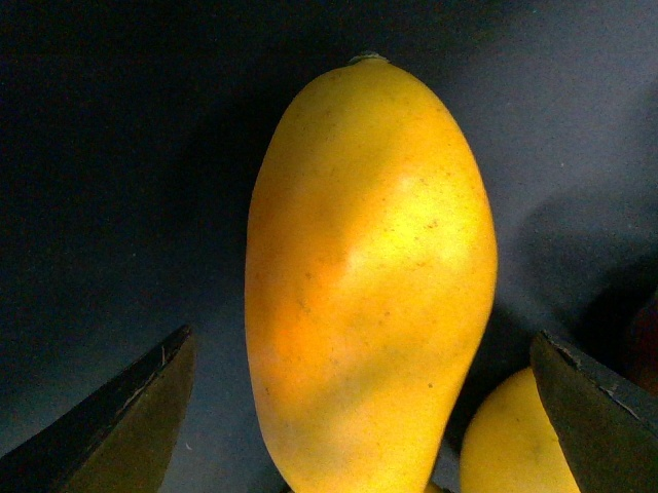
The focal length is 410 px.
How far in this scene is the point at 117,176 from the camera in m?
0.135

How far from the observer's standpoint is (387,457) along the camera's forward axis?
0.089 m

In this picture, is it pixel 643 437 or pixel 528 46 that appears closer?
pixel 643 437

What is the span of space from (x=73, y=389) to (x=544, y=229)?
6.80 inches

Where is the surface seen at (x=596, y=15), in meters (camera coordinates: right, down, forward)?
(0.074, -0.065, 0.112)

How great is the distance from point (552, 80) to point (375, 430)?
0.346 ft

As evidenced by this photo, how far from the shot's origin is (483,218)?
83mm

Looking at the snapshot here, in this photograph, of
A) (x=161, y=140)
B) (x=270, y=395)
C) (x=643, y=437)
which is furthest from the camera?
(x=161, y=140)

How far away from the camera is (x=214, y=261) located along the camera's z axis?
13.8 centimetres

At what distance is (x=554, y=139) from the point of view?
0.384ft

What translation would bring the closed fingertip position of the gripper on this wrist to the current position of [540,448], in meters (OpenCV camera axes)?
(0.047, 0.029, 0.005)

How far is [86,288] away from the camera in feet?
0.470

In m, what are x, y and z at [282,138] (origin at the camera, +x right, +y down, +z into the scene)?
(-0.010, -0.025, 0.090)

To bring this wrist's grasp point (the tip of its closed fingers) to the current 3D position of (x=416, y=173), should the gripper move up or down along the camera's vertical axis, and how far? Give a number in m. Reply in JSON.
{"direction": "up", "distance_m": 0.037}

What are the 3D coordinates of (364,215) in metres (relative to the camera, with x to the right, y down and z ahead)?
(0.007, -0.007, 0.077)

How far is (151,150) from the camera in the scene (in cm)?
13.3

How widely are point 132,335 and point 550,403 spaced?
0.132 meters

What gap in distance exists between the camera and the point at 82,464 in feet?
0.201

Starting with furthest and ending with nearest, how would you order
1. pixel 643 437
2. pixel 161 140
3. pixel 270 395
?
pixel 161 140, pixel 270 395, pixel 643 437

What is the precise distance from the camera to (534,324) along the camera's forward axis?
0.132m

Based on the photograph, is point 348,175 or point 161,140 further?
point 161,140

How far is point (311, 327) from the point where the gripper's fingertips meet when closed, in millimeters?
22

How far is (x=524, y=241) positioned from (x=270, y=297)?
8.3 centimetres

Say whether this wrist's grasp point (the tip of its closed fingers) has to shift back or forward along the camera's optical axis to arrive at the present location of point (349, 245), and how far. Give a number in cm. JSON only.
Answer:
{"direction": "back", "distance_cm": 2.3}

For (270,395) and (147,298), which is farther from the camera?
(147,298)

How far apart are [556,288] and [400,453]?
0.076 metres
